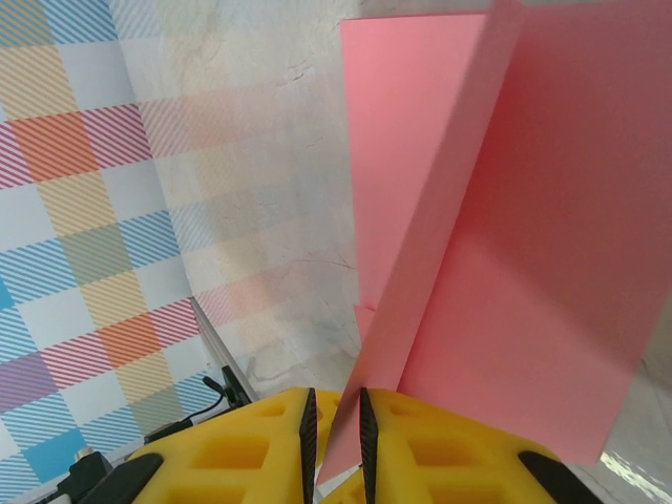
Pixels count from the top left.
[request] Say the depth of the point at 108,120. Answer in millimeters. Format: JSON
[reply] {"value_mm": 593}
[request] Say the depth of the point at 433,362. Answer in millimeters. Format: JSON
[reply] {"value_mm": 146}
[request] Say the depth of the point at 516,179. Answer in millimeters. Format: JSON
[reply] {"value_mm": 94}
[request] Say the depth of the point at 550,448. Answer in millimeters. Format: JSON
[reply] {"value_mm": 110}
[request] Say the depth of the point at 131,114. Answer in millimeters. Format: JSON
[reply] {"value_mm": 603}
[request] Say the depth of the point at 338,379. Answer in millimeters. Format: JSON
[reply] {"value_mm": 231}
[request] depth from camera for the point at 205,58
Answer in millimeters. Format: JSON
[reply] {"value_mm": 258}
